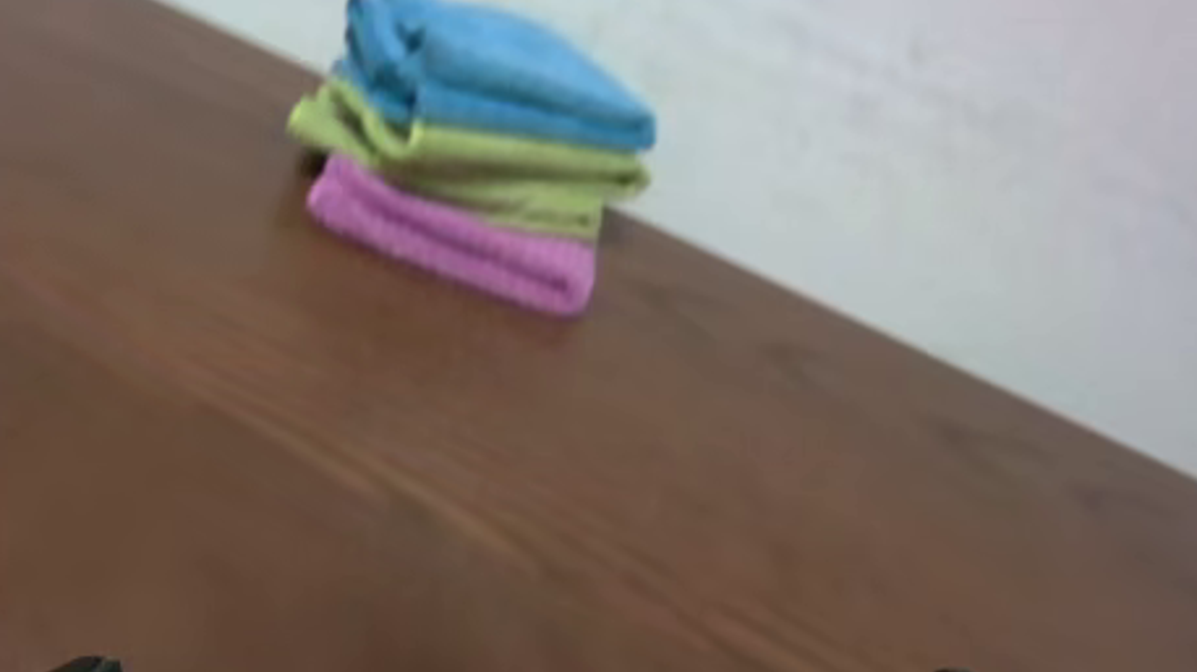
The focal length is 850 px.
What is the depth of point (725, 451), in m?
0.411
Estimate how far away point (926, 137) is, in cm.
56.3
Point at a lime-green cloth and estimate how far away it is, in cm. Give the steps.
Pixel: (537, 184)
Opposite edges: (291, 119), (611, 201)
Size in the image = √((611 − 291)² + (201 − 119)²) = 330 px
Real size ≈ 18.0 cm
Distance from the camera = focal length × real size / size in the image = 850 × 18.0 / 330 = 46.4 cm
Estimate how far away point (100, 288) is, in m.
0.347
